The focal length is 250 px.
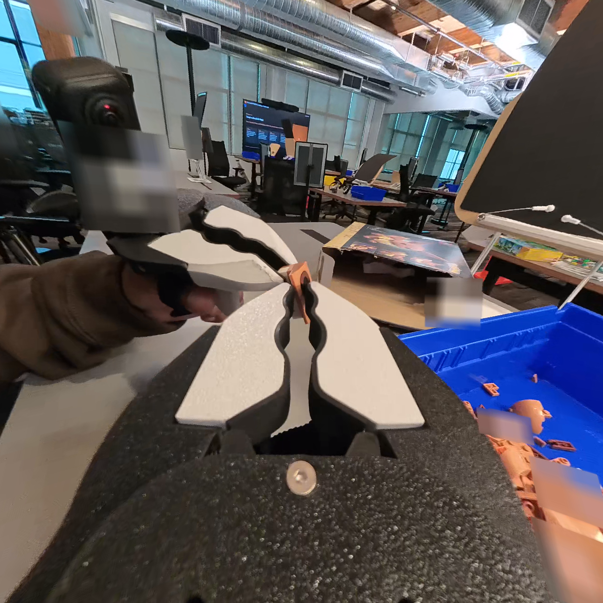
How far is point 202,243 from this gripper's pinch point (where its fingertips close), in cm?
7.0

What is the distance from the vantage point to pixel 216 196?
0.210 metres

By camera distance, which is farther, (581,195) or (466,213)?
(466,213)

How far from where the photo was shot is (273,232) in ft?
0.550

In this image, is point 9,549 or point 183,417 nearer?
point 183,417

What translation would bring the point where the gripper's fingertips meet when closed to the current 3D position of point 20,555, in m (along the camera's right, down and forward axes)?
(-0.165, 0.158, 0.004)

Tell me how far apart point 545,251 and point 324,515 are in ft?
6.066

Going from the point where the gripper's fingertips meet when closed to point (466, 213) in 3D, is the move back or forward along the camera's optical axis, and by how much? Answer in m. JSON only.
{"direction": "forward", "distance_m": 0.358}

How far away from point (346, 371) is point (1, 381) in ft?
1.090

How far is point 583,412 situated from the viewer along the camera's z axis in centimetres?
29.4

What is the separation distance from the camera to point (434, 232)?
15.055ft

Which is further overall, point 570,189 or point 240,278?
point 570,189

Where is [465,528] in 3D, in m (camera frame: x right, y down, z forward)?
(0.028, 0.039, 0.044)

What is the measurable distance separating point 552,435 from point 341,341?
1.067 ft

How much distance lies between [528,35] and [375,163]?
8.207 feet

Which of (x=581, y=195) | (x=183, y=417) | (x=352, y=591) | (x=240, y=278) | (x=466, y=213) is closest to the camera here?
(x=352, y=591)

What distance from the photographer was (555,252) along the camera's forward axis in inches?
53.11

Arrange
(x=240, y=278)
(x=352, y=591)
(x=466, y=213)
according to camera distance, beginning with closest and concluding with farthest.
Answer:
(x=352, y=591) < (x=240, y=278) < (x=466, y=213)

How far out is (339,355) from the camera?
8.3 cm

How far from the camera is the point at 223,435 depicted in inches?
2.40

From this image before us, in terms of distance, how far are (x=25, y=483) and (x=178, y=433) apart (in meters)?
0.224

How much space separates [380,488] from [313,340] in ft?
0.205

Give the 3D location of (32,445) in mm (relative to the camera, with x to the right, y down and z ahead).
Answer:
(-211, 113, 199)

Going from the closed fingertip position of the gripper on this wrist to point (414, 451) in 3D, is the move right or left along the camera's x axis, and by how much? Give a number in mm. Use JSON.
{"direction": "right", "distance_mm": 27}

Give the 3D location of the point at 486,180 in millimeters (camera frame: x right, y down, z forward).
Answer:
(347, -227, 475)

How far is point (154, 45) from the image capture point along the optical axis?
4.795 meters

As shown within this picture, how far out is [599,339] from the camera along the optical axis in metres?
0.290
